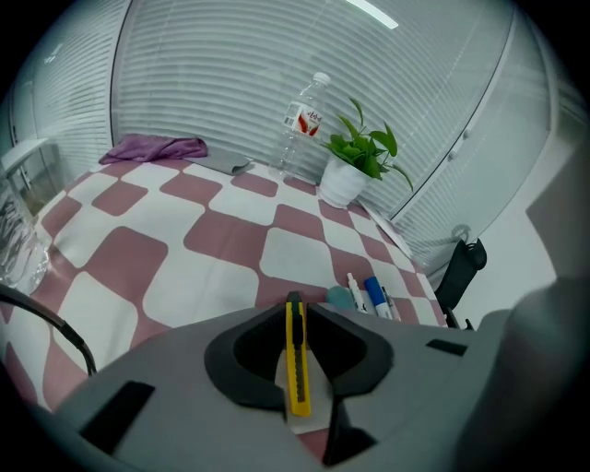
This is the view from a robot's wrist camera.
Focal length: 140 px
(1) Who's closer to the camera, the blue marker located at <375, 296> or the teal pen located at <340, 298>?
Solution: Going with the teal pen.
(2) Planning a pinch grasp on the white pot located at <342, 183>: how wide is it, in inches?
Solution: Somewhere near 3.3 inches.
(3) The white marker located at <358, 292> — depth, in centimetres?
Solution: It's roughly 15.3 centimetres from the lens.
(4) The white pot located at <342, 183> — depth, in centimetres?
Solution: 26.2 centimetres from the camera.
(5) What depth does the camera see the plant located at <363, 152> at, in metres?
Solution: 0.212 metres.
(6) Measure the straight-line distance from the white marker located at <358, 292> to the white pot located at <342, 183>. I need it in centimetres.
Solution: My estimate is 20.5 centimetres.
